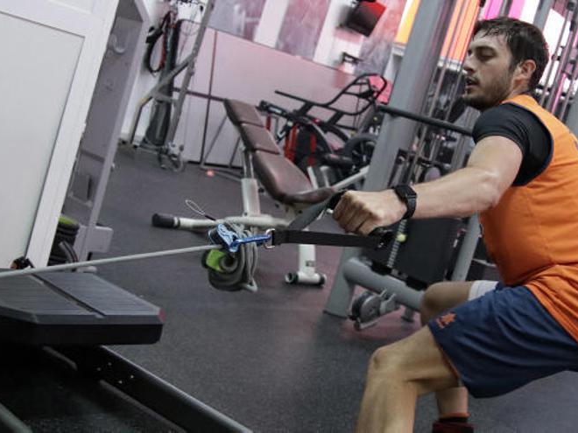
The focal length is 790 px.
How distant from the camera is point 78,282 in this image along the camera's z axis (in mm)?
2192

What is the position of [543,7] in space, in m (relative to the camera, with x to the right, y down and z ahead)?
(1.19, -0.98, 3.66)

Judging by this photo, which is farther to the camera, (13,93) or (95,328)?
(13,93)

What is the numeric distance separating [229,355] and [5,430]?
4.35 ft

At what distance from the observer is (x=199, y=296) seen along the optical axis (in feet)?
11.7

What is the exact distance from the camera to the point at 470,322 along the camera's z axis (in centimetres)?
183

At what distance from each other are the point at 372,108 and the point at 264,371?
5636 millimetres

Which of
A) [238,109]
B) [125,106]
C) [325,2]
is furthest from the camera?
[325,2]

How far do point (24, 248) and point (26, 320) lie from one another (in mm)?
829

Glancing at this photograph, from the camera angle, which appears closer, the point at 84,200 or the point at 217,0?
the point at 84,200

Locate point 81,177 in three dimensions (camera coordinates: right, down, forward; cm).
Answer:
(-86, -16, 330)

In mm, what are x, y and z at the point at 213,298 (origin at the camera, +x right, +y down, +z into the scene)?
(-344, 374, 3602)

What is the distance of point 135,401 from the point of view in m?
2.24

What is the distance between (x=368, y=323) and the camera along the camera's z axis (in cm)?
374

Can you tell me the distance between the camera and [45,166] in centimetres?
247

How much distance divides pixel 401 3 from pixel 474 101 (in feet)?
28.3

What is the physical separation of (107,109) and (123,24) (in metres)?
0.37

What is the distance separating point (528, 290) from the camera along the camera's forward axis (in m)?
1.88

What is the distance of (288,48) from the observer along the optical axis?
883 centimetres

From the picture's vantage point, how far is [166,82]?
23.3ft

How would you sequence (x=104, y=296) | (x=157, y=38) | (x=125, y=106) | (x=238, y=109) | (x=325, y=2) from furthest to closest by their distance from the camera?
(x=325, y=2) → (x=157, y=38) → (x=238, y=109) → (x=125, y=106) → (x=104, y=296)

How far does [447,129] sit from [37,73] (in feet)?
6.03
